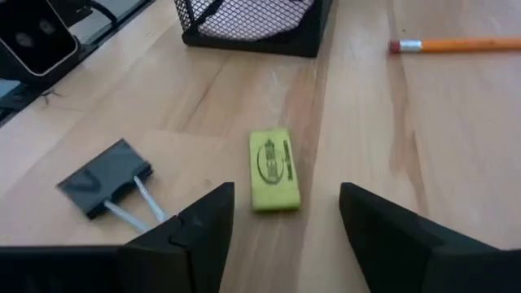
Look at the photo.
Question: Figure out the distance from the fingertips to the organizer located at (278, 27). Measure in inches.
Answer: 4.8

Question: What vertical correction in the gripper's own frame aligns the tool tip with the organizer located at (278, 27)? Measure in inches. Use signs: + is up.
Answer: 2.8

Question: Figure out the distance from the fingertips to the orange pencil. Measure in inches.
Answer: 6.2

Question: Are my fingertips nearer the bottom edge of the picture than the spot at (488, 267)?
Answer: no

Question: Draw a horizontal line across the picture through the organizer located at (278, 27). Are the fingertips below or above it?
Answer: below

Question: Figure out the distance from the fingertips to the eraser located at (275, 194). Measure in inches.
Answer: 0.3

